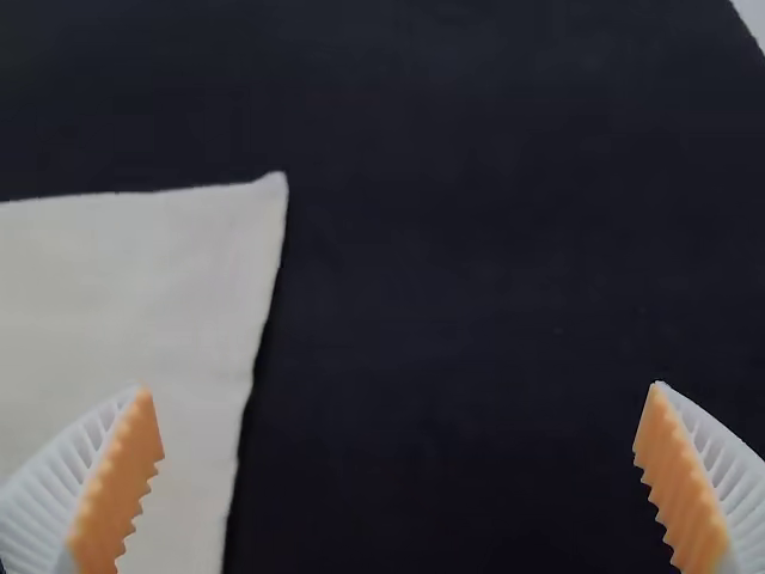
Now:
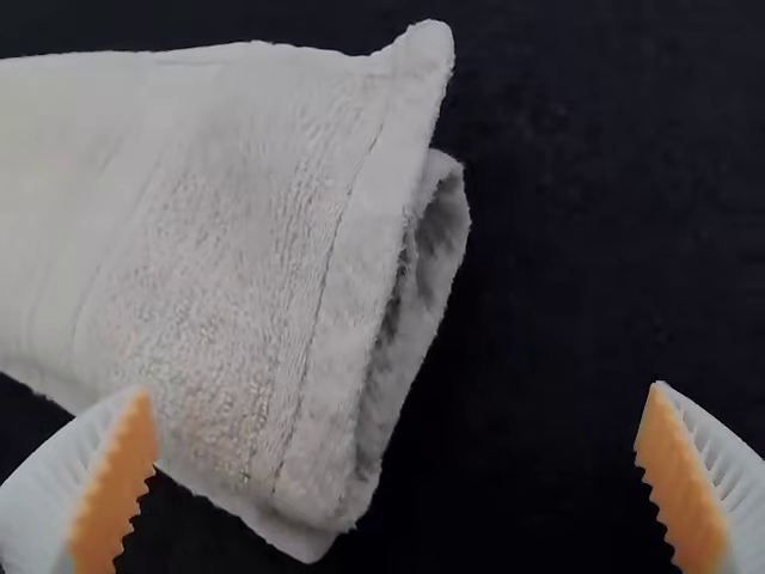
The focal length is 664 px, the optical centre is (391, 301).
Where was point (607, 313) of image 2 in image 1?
[302, 541]
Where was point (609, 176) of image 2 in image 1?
[297, 467]
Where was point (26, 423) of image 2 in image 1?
out of view
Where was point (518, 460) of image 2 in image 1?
out of view
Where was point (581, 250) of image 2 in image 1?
[285, 511]
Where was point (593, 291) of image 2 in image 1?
[293, 531]
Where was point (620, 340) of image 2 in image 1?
[310, 553]
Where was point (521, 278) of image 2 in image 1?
[256, 529]
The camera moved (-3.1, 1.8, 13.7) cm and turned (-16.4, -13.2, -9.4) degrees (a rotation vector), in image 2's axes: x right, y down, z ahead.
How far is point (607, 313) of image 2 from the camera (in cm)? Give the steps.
Match in image 1: (302, 541)
Lens distortion: too large to triangulate
Estimated depth ≈ 13.3 cm
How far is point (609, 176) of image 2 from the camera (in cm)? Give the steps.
Match in image 1: (297, 467)
Lens distortion: too large to triangulate
Estimated depth ≈ 14.3 cm
